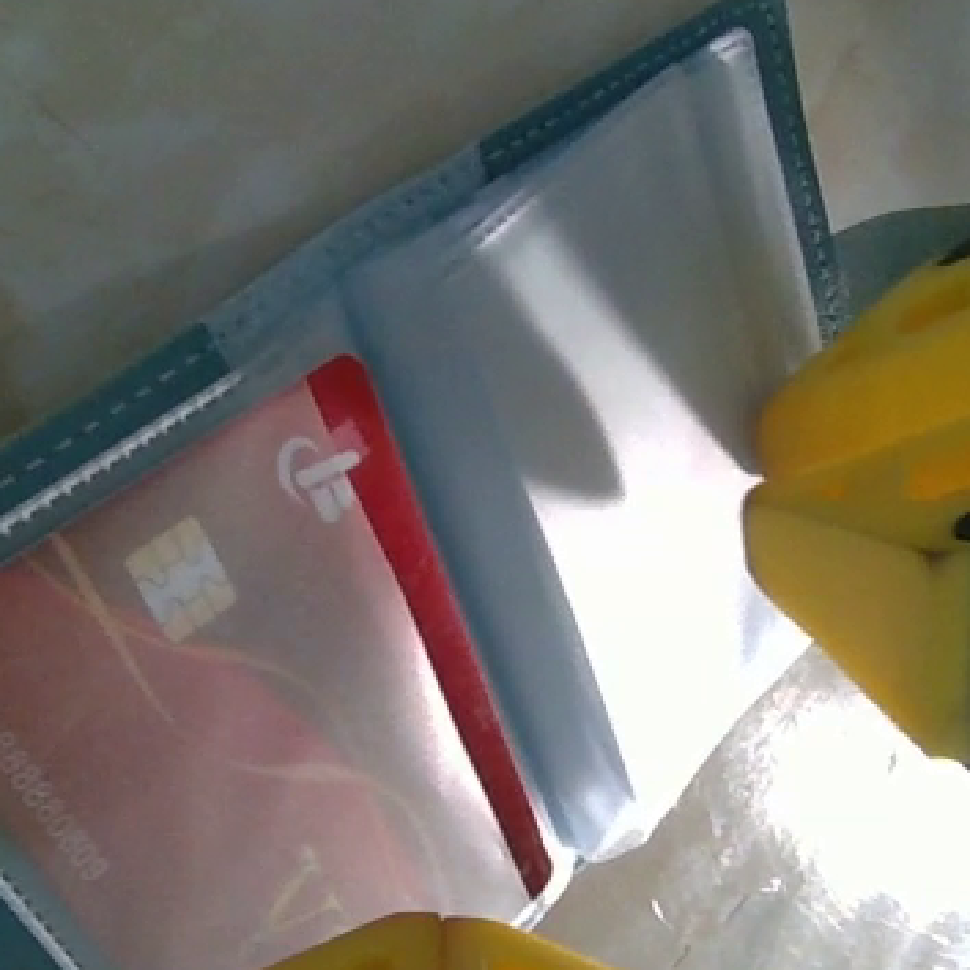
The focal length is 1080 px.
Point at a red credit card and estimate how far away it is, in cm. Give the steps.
Location: (215, 702)
Endpoints: (33, 863), (458, 618)
Size in pixels = sqrt((458 - 33)^2 + (863 - 618)^2) = 491 px
Real size: about 5.5 cm
Depth = focal length * real size / size in pixels = 1080 * 5.5 / 491 = 12.1 cm
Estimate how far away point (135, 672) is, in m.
0.107
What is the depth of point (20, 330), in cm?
10.2
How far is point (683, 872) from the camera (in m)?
0.193
